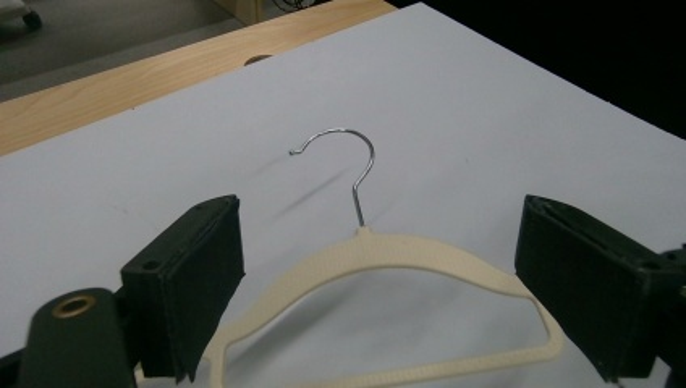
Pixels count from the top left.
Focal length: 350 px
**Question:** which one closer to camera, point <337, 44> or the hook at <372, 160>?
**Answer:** The hook at <372, 160>.

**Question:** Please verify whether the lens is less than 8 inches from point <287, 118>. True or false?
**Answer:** False.

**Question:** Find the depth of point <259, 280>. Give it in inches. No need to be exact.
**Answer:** Roughly 8 inches.

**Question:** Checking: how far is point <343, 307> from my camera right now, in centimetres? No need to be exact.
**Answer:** Roughly 21 centimetres.

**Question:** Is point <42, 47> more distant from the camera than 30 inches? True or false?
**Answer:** True.

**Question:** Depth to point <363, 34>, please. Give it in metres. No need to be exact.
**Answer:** Roughly 0.41 metres.

